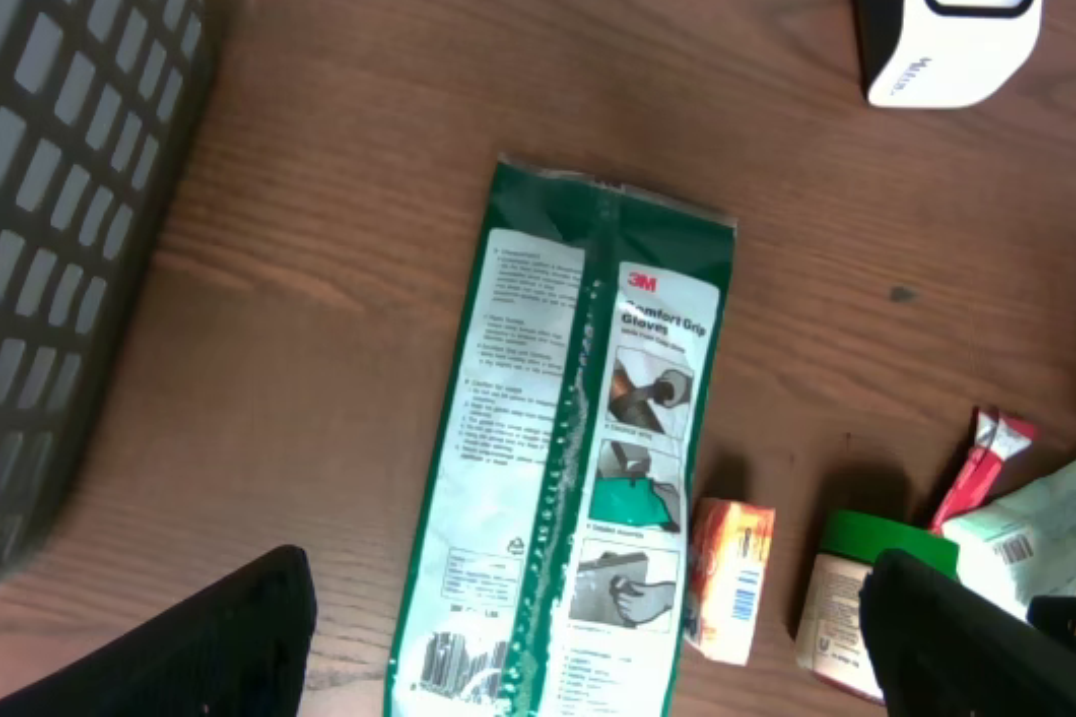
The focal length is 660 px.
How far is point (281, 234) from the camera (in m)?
0.367
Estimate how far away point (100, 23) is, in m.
0.250
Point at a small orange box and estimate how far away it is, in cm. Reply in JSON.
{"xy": [733, 525], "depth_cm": 32.2}
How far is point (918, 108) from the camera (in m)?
0.438
